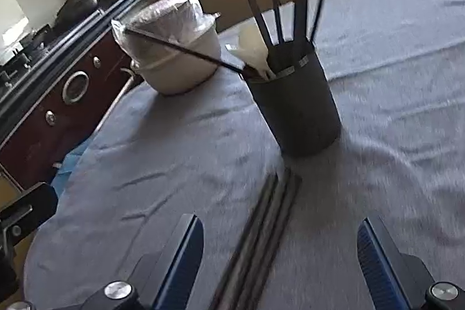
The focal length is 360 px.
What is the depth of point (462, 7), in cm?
49.1
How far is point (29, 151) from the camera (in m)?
0.57
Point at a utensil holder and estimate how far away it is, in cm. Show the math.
Pixel: (297, 107)
Opposite edges: (265, 121), (329, 87)
Apparent size = sqrt((329 - 265)^2 + (121 - 87)^2) = 72 px
Real size ≈ 7.3 cm
Depth = focal length * real size / apparent size = 360 * 7.3 / 72 = 36.5 cm
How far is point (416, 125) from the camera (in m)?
0.35
